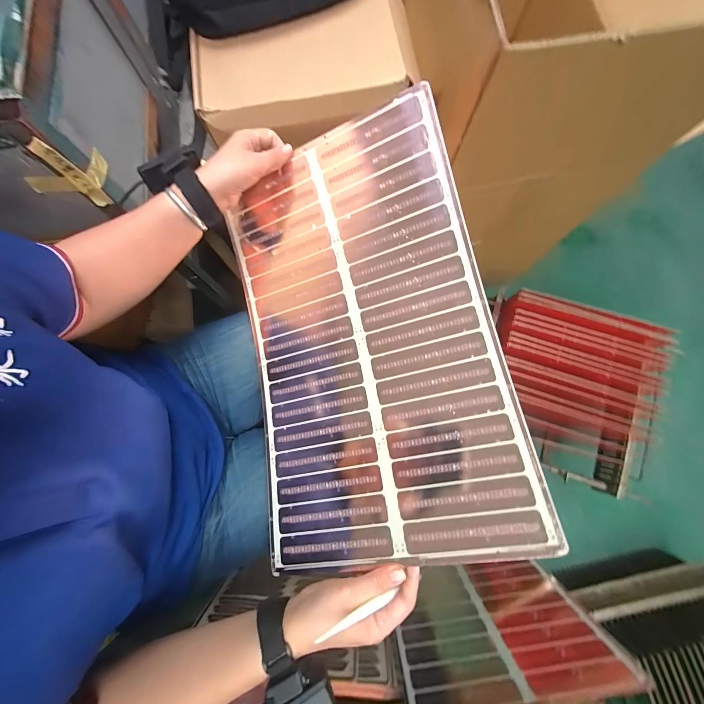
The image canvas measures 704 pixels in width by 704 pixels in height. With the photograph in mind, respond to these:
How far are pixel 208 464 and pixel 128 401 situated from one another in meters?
0.152

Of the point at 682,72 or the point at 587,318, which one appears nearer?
the point at 682,72

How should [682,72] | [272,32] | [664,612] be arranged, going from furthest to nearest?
1. [664,612]
2. [272,32]
3. [682,72]

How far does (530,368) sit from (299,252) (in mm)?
543

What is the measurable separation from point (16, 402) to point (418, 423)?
13.29 inches

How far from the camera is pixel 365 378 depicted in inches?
14.96

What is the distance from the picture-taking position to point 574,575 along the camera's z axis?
0.780 metres

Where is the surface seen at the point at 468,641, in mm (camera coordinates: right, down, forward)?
(181, 446, 462)

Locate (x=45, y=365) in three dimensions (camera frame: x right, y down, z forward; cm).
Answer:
(-22.6, 1.0, 22.0)

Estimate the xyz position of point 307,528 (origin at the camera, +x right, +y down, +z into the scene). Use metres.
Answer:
(-0.053, 0.208, 0.353)

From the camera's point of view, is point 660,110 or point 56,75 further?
point 660,110

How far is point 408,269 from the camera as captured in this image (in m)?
0.375

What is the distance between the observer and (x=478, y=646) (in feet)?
1.486

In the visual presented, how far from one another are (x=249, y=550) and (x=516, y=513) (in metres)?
0.334

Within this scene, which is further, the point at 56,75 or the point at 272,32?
the point at 272,32

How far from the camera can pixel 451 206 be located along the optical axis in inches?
14.07

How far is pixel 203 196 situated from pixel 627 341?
84.8cm

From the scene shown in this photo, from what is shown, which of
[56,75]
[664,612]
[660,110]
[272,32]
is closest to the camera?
[56,75]

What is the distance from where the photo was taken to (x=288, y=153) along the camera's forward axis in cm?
39.4

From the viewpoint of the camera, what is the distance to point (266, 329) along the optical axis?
435 mm

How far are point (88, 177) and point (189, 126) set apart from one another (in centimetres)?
30.2

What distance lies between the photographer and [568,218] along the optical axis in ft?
2.117

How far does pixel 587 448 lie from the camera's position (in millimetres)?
620
